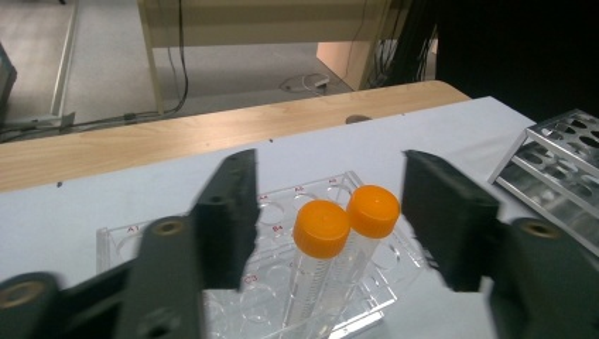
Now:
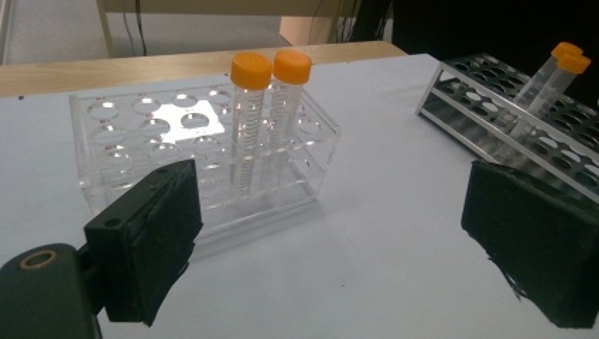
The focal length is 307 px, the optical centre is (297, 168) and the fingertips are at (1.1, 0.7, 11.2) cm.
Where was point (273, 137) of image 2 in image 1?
[336, 286]
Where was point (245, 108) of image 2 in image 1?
[307, 276]
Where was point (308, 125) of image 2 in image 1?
[385, 257]
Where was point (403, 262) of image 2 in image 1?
out of view
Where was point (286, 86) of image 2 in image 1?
[362, 240]
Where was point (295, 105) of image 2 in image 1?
[369, 257]
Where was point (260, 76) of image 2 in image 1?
[333, 245]
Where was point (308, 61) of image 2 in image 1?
[395, 211]
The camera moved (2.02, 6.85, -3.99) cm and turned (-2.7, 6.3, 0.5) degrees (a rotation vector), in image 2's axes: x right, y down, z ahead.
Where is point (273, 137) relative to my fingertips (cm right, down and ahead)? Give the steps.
Same point in image 1: (336, 286)
Lens distortion: small
Without the rotation = (336, 286) rotated by (2.7, -6.3, -0.5) degrees = (303, 269)
Parallax in y = 269 − 137 = 132 px
Pixels from centre = 269 − 168 = 101 px
Depth = (focal length × move down − pixels from centre × move ahead) / parallax = (307 × 6.85 − 101 × (-3.99)) / 132 = (2102.95 − (-402.99)) / 132 = 2505.94 / 132 = 19.0 cm
Right of the camera = (x − centre x) × depth / focal length = (273 − 297) × 19.0 / 307 = -1.5 cm
Down from the camera = (y − centre y) × depth / focal length = (137 − 168) × 19.0 / 307 = -1.9 cm
From the fingertips = (right, down, depth) − fingertips = (-1.5, -1.9, 19.0) − (1.1, 0.7, 11.2) = (-2.6, -2.6, 7.8) cm
Between the fingers? no
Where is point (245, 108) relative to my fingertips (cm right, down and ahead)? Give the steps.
Same point in image 1: (307, 276)
Lens distortion: small
Without the rotation = (307, 276) rotated by (2.7, -6.3, -0.5) degrees = (274, 260)
Parallax in y = 260 − 108 = 152 px
Pixels from centre = 260 − 168 = 92 px
Depth = (focal length × move down − pixels from centre × move ahead) / parallax = (307 × 6.85 − 92 × (-3.99)) / 152 = (2102.95 − (-367.08)) / 152 = 2470.03 / 152 = 16.3 cm
Right of the camera = (x − centre x) × depth / focal length = (245 − 297) × 16.3 / 307 = -2.8 cm
Down from the camera = (y − centre y) × depth / focal length = (108 − 168) × 16.3 / 307 = -3.2 cm
From the fingertips = (right, down, depth) − fingertips = (-2.8, -3.2, 16.3) − (1.1, 0.7, 11.2) = (-3.9, -3.9, 5.1) cm
Between the fingers? no
